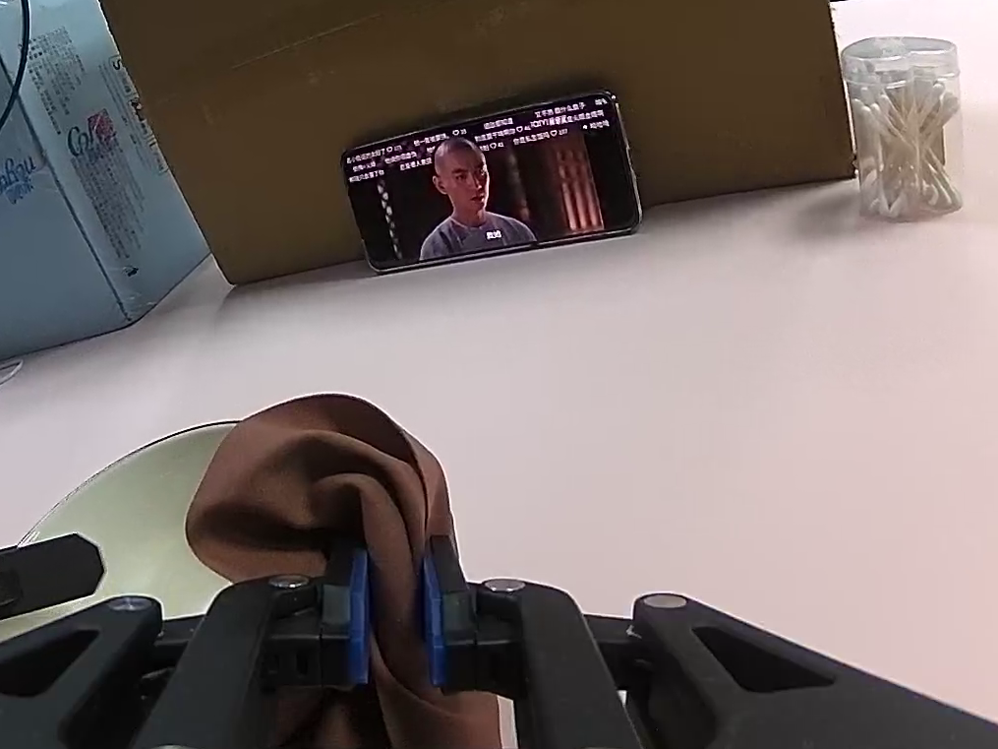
Suppose you trimmed away the left half of the picture. Would most of the light blue box located at 73,228 remain?
=> no
Suppose a toy car drives from the brown cloth located at 308,473 straight to the photo's left side. Does it have to cross the middle of the photo?
=> no
